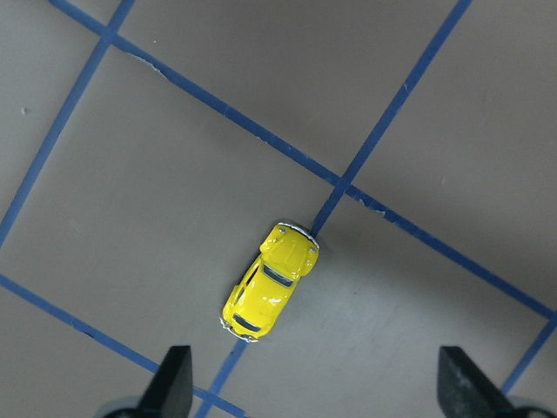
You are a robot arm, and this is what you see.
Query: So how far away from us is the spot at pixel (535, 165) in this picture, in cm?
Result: 35.8 centimetres.
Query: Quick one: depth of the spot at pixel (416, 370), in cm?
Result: 38.6 centimetres or so.
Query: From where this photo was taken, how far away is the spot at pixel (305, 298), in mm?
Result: The depth is 377 millimetres.
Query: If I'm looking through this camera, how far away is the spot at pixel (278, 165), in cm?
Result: It's about 35.8 centimetres away.
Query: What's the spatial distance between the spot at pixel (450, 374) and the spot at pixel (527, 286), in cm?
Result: Estimated: 29.6 centimetres.
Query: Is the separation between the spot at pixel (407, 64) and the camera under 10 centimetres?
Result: no
